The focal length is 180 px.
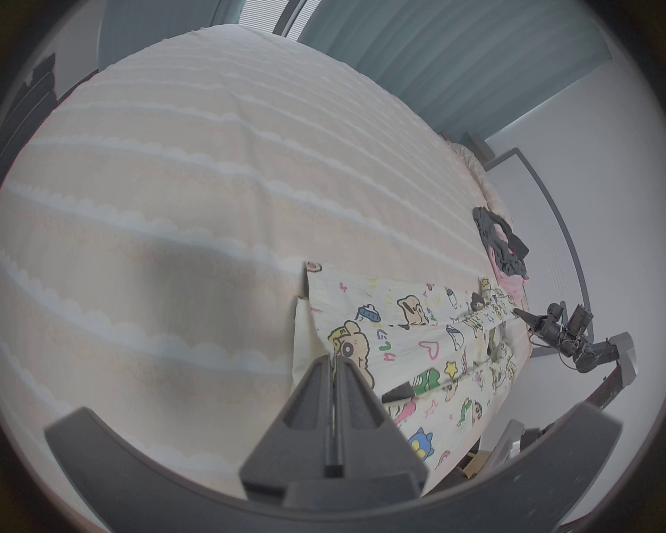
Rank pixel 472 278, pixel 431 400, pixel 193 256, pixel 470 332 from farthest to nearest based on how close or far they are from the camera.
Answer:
pixel 472 278 > pixel 470 332 > pixel 431 400 > pixel 193 256

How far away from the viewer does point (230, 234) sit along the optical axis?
0.126 m

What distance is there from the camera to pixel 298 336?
0.122 m

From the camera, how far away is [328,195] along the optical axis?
0.634 feet

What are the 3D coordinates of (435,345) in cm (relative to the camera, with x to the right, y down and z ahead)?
(10.7, 8.2, 16.3)

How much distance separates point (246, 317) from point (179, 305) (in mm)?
46

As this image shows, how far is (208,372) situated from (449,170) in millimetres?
874

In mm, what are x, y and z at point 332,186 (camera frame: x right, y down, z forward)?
(0, -95, 202)

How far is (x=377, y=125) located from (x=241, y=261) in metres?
0.460

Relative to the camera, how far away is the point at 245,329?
111 mm

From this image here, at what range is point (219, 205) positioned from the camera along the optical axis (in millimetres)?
128

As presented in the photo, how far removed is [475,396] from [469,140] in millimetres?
1996

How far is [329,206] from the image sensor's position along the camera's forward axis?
7.39 inches

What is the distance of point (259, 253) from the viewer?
13.4 centimetres

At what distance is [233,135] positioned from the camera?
0.506ft

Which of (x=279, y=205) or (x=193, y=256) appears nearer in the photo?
(x=193, y=256)

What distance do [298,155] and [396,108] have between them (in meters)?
0.746

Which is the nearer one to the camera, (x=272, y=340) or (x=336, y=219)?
(x=272, y=340)

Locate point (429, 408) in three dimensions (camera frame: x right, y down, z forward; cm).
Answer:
(10.4, 15.2, 14.6)

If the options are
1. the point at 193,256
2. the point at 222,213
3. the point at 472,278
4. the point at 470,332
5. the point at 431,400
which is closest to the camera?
the point at 193,256

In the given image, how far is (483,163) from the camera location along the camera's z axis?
112.2 cm

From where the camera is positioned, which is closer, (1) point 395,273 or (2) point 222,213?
(2) point 222,213

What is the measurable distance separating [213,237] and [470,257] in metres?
0.506
